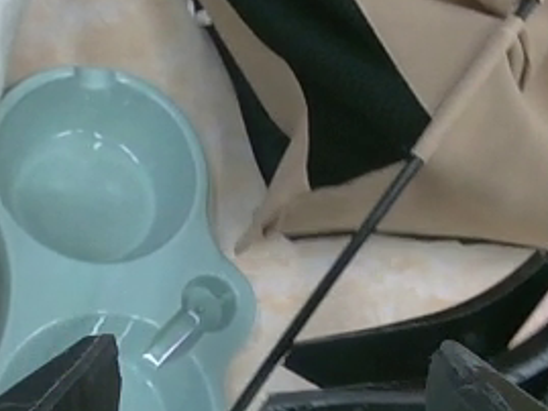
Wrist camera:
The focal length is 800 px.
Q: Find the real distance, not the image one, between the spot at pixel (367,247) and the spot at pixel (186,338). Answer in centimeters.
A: about 18.3 cm
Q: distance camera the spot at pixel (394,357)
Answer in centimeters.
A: about 33.7 cm
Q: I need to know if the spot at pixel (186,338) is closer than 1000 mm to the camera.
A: yes
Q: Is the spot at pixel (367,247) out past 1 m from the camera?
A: no
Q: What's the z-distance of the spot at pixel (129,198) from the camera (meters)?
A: about 0.525 m
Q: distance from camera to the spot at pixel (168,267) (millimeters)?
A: about 465 mm
